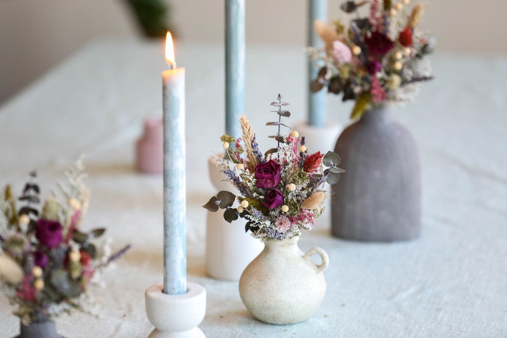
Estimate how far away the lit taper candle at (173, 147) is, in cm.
128.5
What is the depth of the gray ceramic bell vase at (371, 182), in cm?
164.2
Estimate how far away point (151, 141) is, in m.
1.968
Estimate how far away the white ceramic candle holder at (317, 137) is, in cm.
177.3
